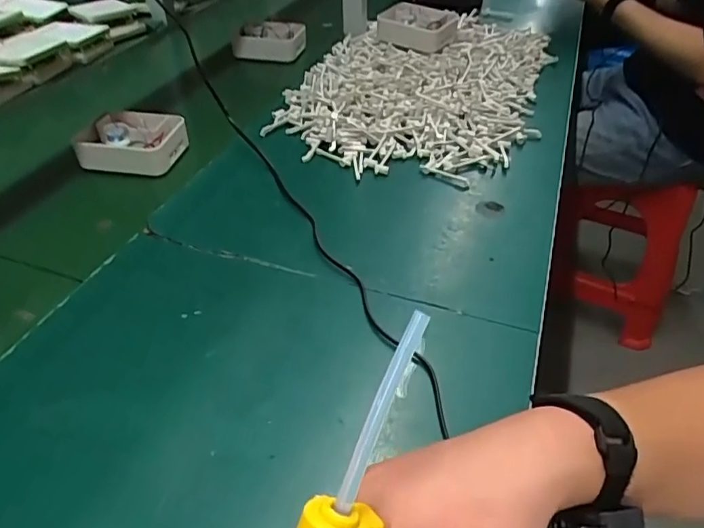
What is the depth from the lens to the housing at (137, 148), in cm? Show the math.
Opposite edges: (73, 138), (188, 147)
True size parallel to the image plane ≈ 15.8 cm
Size in the image = sqrt((188 - 73)^2 + (147 - 138)^2) = 115 px
Focal length ≈ 540 px
Distance from the camera = focal length * true size / size in the image = 540 * 15.8 / 115 = 74.2 cm
